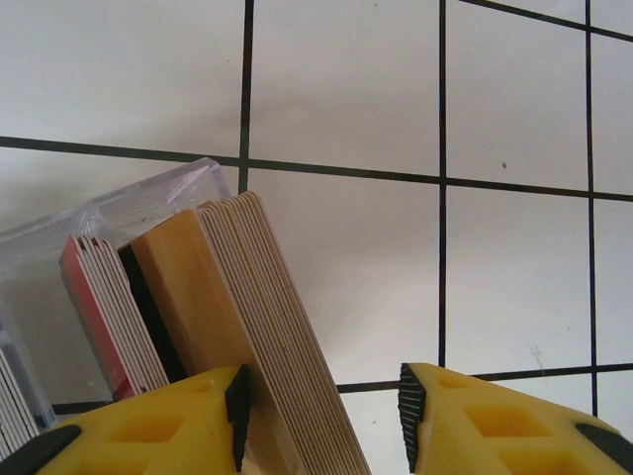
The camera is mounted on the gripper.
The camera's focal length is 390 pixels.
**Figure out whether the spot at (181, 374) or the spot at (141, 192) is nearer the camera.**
spot at (181, 374)

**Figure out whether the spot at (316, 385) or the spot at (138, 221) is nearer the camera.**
spot at (316, 385)

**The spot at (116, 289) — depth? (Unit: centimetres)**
9.7

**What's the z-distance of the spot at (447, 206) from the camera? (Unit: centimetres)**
19.7

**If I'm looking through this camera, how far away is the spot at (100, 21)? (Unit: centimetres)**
15.6

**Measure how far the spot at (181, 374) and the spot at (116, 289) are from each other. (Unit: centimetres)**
3.0

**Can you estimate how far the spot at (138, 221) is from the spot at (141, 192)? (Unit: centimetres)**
1.2

